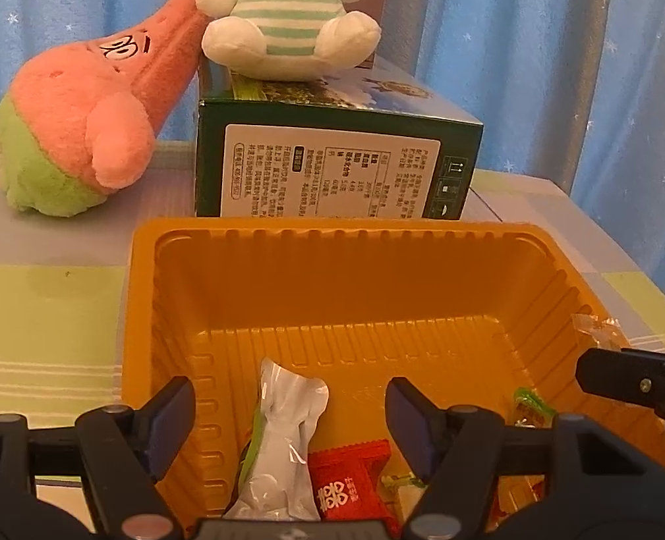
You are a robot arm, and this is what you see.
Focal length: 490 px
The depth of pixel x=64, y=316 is 28cm.
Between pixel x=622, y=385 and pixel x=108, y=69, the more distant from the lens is pixel x=108, y=69.
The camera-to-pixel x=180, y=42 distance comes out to 38cm.
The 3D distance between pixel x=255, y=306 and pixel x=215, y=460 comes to 10cm.
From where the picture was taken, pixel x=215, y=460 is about 23cm away.
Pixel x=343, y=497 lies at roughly 20cm from the camera.
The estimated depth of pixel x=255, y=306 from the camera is 29cm.
